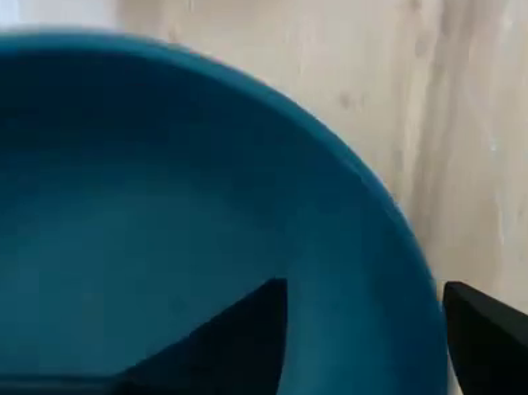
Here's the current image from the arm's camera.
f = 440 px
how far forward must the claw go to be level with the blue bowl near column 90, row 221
2.4 cm

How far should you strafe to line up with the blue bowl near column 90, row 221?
7.9 cm left

